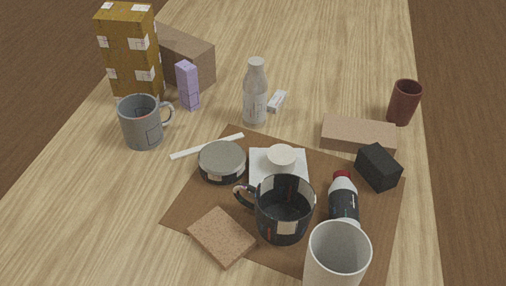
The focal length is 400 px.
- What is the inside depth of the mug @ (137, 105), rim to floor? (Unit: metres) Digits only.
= 0.076
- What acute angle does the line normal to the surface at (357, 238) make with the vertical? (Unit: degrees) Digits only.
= 89
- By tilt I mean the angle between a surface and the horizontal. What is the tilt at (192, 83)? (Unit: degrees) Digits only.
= 90
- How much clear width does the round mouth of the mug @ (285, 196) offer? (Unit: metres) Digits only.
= 0.087
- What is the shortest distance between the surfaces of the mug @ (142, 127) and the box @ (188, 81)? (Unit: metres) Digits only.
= 0.049
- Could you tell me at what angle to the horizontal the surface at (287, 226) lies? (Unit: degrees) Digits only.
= 89
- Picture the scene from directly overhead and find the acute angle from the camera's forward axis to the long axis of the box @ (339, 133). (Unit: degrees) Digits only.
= 79
